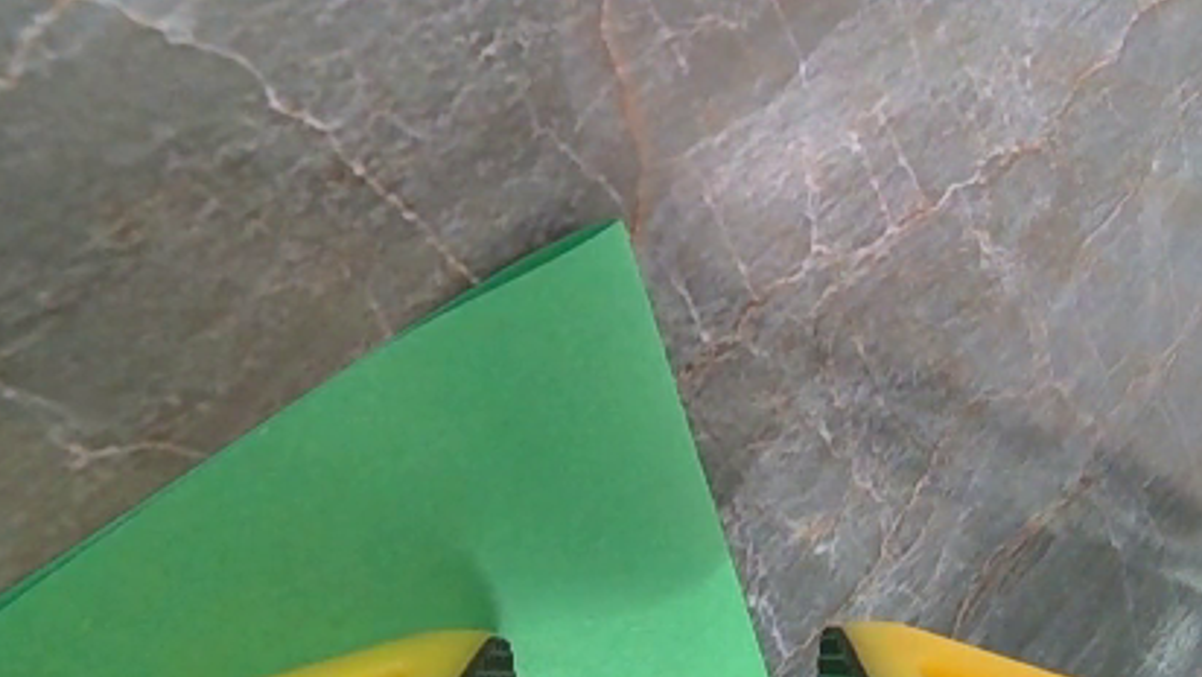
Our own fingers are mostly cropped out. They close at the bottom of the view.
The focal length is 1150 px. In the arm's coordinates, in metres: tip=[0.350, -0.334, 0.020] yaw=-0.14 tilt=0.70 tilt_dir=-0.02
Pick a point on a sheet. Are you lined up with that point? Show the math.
Sheet: at (453, 538)
Going straight down, the gripper lands at: (604, 628)
Offset right in the picture ≈ -0.013 m
Offset up in the picture ≈ 0.015 m
Picture right, in the arm's axes = (cos(yaw), sin(yaw)) = (cos(-0.14), sin(-0.14)) = (0.990, -0.140)
Picture up, in the arm's axes = (-sin(yaw), cos(yaw)) = (0.140, 0.990)
Move = offset right × picture right + offset up × picture up = -0.013 × (0.990, -0.140) + 0.015 × (0.140, 0.990) = (-0.011, 0.017) m
New position = tip + move = (0.350, -0.334) + (-0.011, 0.017) = (0.339, -0.317) m
Length of the move = √((-0.011)² + 0.017²) = 0.02025 m
Lined up (within 0.02 m)? 0.02025 ≥ 0.02, so no
